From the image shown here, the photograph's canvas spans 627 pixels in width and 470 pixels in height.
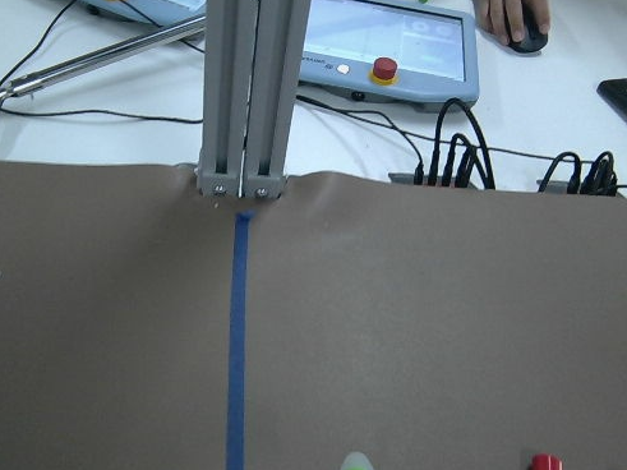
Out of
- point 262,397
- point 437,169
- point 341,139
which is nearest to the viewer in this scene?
point 262,397

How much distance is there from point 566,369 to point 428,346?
0.10m

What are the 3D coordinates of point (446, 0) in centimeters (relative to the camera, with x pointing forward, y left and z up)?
(95.9, -21.5, 38.0)

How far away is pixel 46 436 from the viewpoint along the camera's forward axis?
0.33 m

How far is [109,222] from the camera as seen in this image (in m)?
0.44

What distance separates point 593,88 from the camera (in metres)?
0.85

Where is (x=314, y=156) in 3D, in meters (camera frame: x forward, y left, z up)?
(0.675, -0.001, 0.090)

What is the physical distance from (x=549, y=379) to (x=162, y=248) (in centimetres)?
28.7

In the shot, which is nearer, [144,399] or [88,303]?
[144,399]

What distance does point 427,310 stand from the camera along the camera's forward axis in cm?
42.8

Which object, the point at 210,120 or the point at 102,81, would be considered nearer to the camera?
the point at 210,120

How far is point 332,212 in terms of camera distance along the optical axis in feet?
1.56

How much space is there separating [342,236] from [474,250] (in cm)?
10.7

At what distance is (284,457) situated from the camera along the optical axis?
343mm

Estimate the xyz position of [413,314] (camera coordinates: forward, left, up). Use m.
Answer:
(0.423, -0.071, -0.057)

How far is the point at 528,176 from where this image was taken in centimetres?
70.3

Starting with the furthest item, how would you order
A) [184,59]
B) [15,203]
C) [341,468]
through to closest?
[184,59]
[15,203]
[341,468]

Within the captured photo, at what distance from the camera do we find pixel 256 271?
1.402ft

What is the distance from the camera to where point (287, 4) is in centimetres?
35.2

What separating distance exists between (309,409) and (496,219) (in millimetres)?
239

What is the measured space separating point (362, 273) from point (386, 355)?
0.225ft

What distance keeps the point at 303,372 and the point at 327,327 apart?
0.04m

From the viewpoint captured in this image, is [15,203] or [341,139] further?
[341,139]
